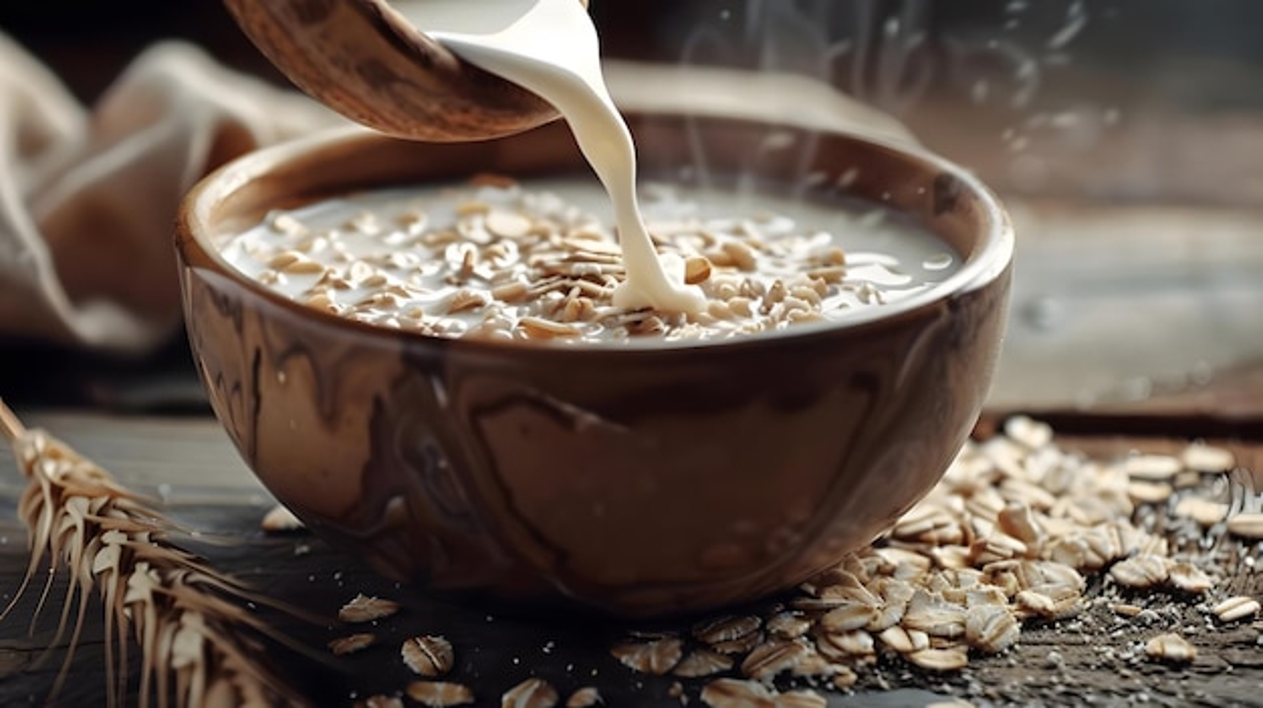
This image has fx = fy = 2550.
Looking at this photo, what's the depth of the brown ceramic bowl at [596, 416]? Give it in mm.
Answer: 400 mm.
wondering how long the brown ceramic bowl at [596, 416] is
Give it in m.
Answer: Maybe 0.13 m.
